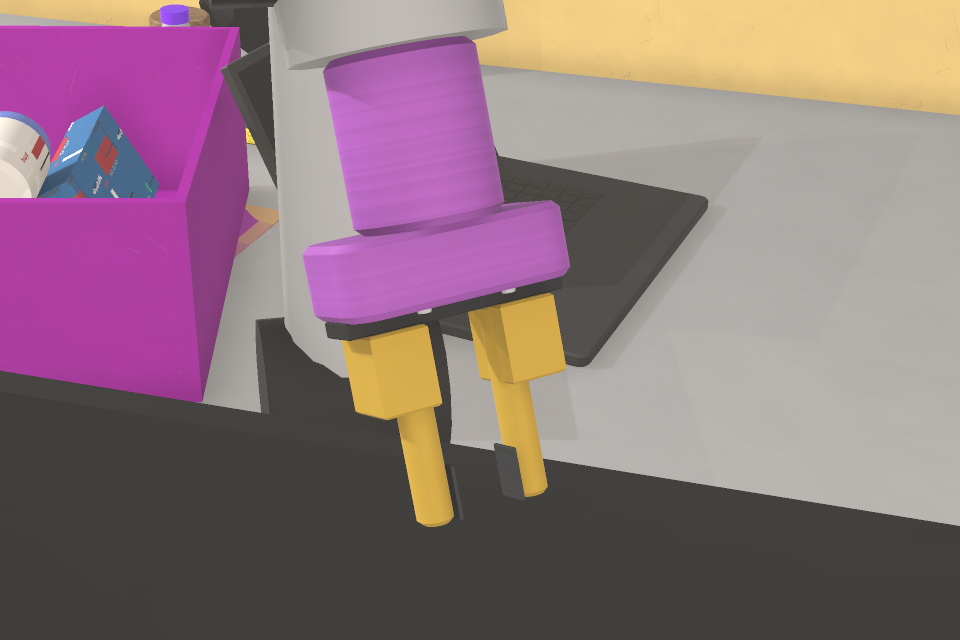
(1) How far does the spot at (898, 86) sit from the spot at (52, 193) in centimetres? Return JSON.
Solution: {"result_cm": 98.9}
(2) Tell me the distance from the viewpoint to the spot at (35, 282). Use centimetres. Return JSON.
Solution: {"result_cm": 107.0}
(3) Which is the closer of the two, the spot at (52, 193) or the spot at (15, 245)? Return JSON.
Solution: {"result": "spot at (15, 245)"}
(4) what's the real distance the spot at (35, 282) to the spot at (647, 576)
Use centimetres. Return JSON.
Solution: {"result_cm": 53.8}
